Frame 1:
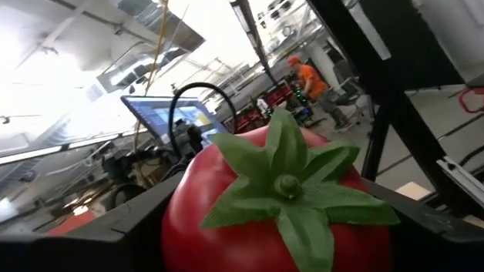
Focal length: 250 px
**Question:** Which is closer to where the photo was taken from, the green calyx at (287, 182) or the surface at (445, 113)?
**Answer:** green calyx at (287, 182)

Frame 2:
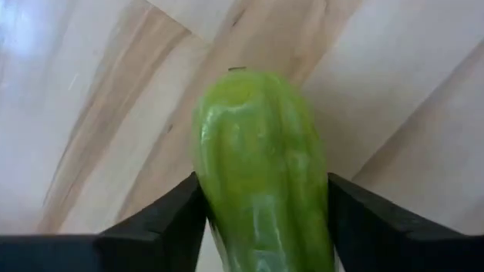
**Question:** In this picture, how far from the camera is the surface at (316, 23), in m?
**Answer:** 0.10

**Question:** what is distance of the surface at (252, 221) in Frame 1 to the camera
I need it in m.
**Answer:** 0.06

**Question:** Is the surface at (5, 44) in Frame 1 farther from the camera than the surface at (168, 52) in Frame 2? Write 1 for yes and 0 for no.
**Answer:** 1

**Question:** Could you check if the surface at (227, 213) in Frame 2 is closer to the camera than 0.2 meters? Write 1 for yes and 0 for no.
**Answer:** 1

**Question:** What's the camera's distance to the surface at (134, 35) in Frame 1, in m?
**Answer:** 3.68

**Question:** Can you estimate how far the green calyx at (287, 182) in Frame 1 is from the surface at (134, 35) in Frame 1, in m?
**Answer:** 4.23

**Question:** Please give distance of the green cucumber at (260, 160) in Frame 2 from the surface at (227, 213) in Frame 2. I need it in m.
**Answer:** 0.02

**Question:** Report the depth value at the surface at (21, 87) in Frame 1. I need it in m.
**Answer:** 3.39

